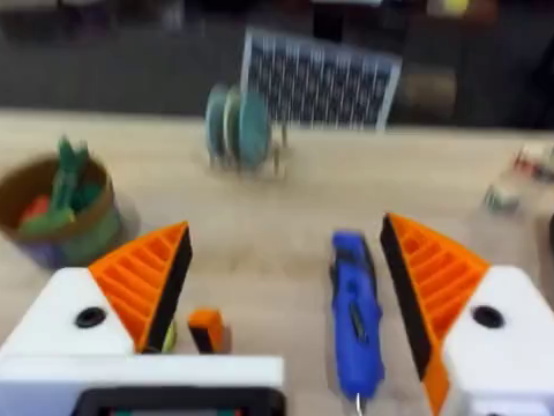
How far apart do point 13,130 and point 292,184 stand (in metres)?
0.506

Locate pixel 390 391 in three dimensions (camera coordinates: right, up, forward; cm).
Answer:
(11.8, -19.0, 44.0)

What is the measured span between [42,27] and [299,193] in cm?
321.5

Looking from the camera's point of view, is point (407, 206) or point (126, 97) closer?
point (407, 206)

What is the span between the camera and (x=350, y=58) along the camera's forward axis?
5.128 ft

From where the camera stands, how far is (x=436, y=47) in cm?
247.5

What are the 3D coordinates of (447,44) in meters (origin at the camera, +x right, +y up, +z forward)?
(1.038, 0.998, 2.558)

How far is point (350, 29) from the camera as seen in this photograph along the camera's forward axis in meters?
1.545

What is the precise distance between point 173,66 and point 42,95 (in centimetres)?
80.5

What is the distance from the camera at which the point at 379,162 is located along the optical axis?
674 mm

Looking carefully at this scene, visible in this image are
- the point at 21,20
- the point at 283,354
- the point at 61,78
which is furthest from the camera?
the point at 21,20

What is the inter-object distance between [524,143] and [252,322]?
1.789 feet

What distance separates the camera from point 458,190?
0.631 m

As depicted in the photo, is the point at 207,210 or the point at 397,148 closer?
the point at 207,210

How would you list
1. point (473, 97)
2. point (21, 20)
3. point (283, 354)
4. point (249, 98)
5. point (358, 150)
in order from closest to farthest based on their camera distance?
point (283, 354)
point (249, 98)
point (358, 150)
point (473, 97)
point (21, 20)

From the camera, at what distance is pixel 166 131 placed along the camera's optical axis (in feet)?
2.410

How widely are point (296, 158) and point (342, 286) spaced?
263 mm

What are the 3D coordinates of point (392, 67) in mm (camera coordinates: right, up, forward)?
(420, 510, 1523)

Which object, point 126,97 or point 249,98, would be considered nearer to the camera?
point 249,98

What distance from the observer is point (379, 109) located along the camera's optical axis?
5.293ft

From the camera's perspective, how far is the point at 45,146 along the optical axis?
2.320 ft

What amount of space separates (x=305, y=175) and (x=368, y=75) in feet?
3.457

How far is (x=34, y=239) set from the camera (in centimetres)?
46.5
